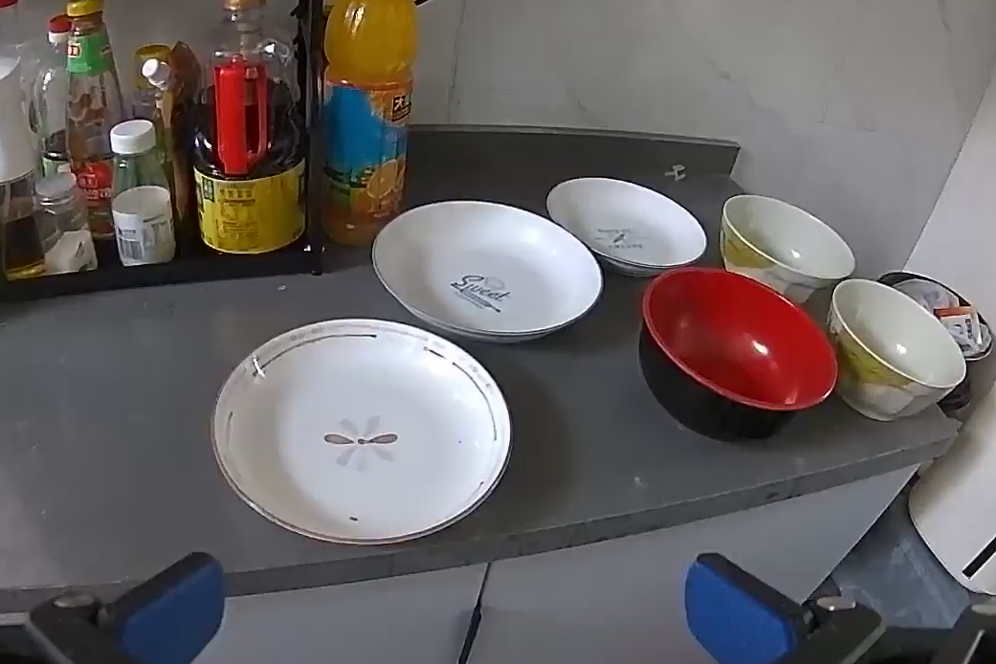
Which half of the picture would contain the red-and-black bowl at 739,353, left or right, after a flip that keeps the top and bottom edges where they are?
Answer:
left
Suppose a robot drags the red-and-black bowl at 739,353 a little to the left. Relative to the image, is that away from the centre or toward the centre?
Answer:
toward the centre
